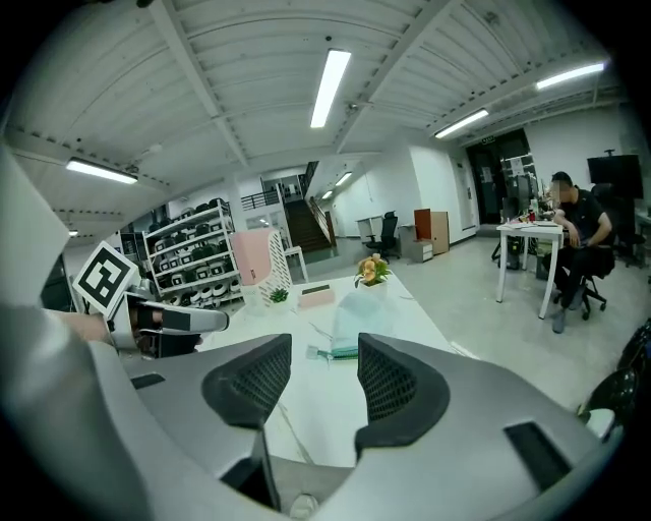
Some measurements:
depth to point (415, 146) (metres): 2.57
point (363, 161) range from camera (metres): 3.98
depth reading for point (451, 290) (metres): 1.52
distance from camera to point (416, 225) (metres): 2.94
